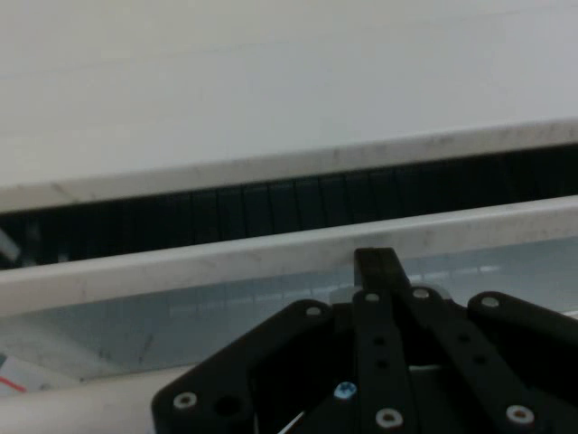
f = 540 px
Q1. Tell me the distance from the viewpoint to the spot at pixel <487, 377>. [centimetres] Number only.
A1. 10

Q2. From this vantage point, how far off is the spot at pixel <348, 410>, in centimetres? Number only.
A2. 11

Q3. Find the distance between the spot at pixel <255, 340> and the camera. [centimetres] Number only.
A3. 13

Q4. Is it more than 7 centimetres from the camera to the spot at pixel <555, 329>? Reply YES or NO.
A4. YES

